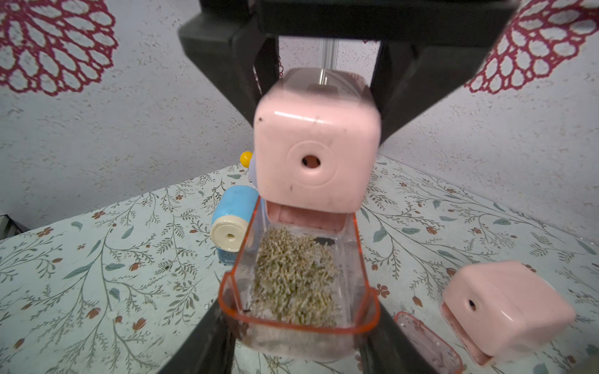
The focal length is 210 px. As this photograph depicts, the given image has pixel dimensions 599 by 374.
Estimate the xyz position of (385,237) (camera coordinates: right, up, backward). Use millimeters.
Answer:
(139, -79, -327)

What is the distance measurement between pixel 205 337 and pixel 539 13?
1.871 feet

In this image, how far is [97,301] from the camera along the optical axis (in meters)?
0.239

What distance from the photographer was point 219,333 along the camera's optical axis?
0.079m

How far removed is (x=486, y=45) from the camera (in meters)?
0.060

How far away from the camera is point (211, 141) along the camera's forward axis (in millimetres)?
523

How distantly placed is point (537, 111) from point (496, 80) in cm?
8.1

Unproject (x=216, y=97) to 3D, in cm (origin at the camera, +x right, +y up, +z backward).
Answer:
(-18.9, 18.8, -49.0)

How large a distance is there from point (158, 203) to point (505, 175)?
0.671 meters

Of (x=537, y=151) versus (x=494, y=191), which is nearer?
(x=537, y=151)

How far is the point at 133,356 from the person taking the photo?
0.198 meters

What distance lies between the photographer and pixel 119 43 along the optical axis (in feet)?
1.160

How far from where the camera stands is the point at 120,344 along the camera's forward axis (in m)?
0.206

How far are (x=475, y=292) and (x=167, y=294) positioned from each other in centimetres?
31.7

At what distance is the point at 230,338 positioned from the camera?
88 mm

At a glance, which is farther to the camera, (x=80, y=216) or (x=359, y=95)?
(x=80, y=216)

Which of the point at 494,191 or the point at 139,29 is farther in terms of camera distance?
the point at 494,191

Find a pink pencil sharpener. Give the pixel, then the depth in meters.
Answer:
(315, 139), 0.082 meters

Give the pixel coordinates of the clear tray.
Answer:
(366, 311)
